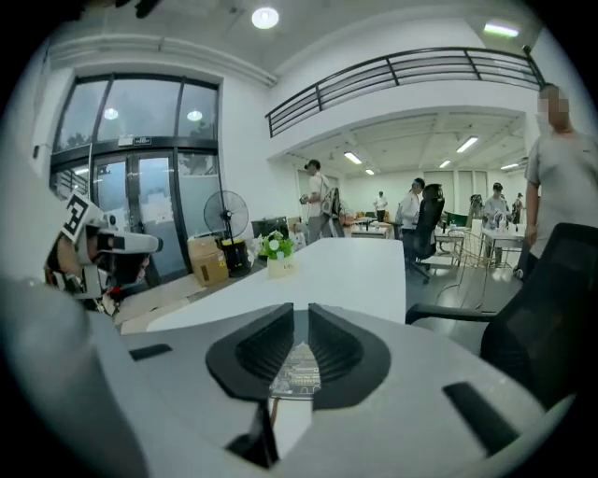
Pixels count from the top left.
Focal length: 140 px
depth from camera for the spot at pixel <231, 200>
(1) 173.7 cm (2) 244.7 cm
(2)
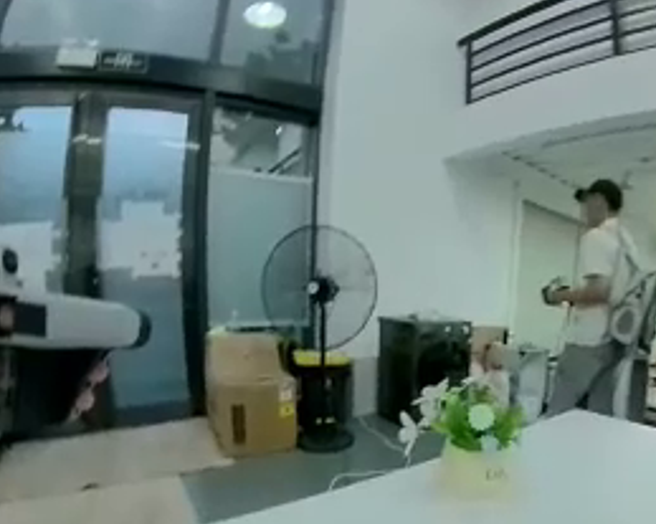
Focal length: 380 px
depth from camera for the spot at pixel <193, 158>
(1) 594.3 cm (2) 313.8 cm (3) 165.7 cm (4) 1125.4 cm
(2)
